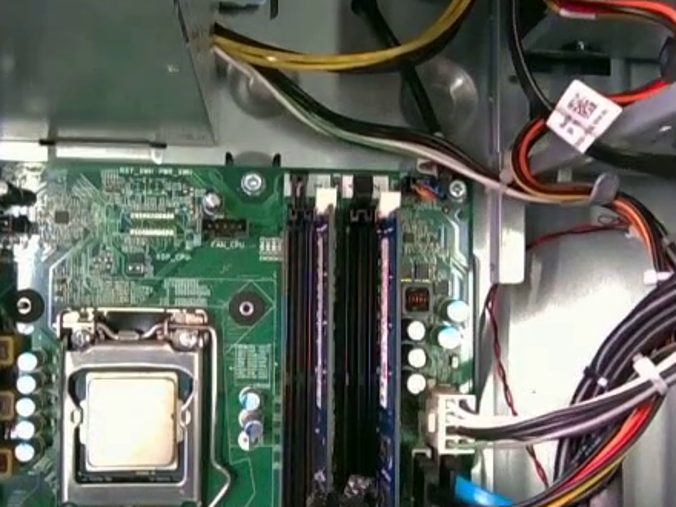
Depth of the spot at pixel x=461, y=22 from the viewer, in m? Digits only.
0.190
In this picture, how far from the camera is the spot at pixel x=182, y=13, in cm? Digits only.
11.9
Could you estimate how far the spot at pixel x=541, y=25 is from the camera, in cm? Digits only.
21.7
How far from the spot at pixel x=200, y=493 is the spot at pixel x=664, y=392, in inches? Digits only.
5.8
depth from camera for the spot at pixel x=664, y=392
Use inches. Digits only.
6.6
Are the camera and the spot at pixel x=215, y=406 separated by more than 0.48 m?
nope
